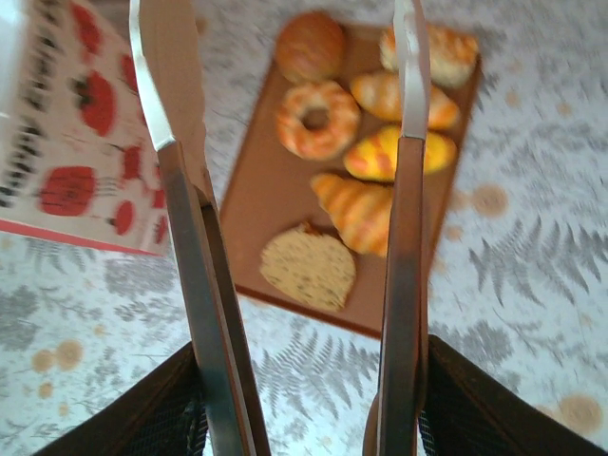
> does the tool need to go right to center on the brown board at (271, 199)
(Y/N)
N
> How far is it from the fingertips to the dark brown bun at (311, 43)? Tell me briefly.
It measures 448 mm.
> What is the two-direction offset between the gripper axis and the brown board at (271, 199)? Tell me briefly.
Shift 47 mm to the left and 104 mm down.
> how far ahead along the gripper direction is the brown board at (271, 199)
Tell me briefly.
About 368 mm.
